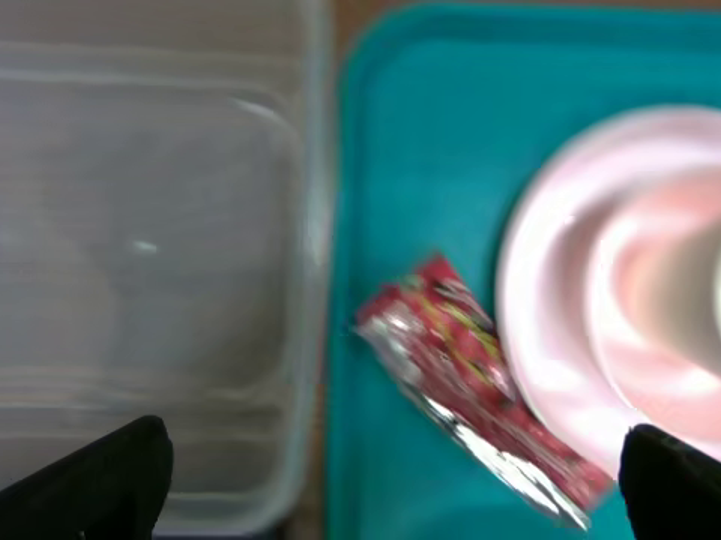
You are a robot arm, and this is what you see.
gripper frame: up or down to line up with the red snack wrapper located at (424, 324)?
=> down
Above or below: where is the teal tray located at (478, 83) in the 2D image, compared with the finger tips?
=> above
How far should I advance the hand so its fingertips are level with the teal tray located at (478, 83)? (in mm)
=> 204
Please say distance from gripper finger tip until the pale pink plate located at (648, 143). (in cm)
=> 21.9
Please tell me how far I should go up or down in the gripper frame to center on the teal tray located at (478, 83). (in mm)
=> up by 48
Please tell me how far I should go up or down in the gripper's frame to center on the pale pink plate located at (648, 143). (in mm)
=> up by 23
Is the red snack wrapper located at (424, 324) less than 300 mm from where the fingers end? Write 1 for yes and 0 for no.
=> 1
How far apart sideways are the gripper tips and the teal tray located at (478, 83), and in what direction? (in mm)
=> right by 43
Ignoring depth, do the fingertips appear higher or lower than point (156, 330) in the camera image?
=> lower
